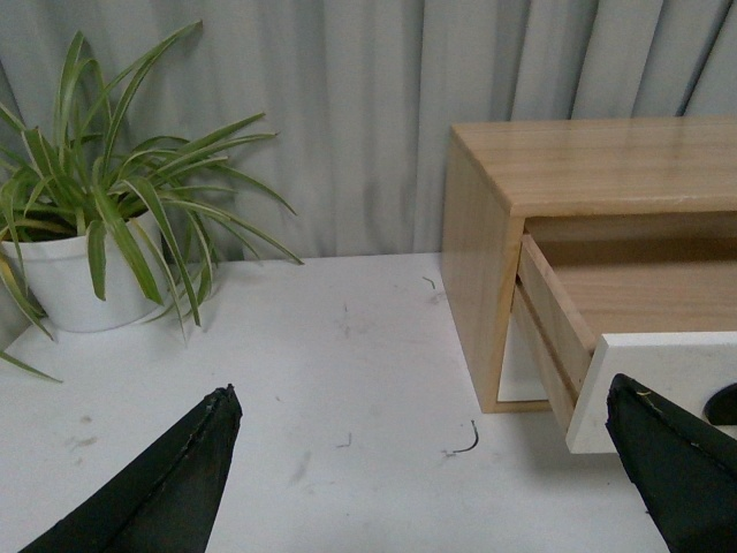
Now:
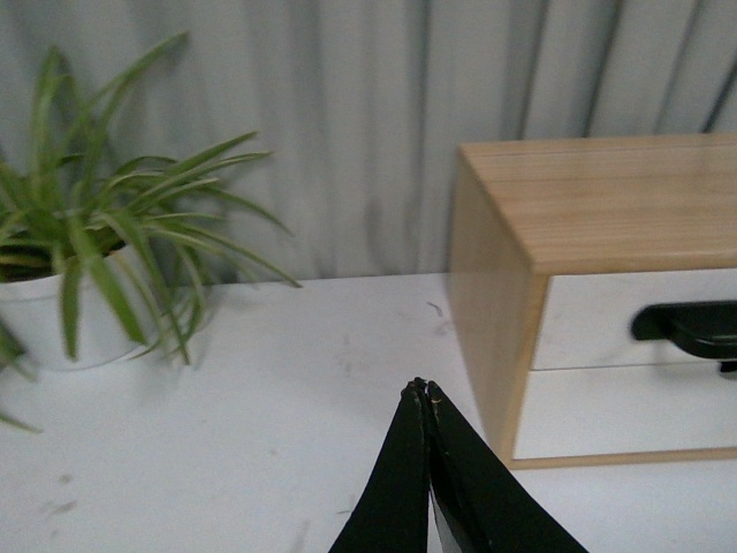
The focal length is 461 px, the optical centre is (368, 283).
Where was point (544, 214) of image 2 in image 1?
[523, 173]
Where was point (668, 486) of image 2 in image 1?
hidden
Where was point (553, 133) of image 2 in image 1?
[538, 117]
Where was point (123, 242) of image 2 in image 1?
[142, 209]
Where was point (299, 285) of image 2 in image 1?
[302, 262]
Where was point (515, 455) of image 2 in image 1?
[499, 397]
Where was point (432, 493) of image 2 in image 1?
on the gripper
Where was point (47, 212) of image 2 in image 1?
[72, 180]
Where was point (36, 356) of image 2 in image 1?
[55, 319]
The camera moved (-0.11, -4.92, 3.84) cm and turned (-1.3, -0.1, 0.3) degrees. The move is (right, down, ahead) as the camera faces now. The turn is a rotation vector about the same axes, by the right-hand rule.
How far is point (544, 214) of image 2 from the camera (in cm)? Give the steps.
In image 1: (523, 173)
Lens distortion: small
Corrected for the turn = (523, 173) rotated by (1.3, 0.1, -0.3) degrees = (524, 161)
Disparity in y = 161 - 214 = -53 px
Pixels from centre = 161 - 283 = -122 px
Depth = (focal length × move down - pixels from centre × move ahead) / disparity = (461 × (-4.92) - (-122) × 3.84) / (-53) = (-2268.12 - (-468.48)) / (-53) = -1799.64 / (-53) = 34.0 cm
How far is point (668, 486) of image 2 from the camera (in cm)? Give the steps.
In image 1: hidden, so can't triangulate
Depth ≈ 37.2 cm
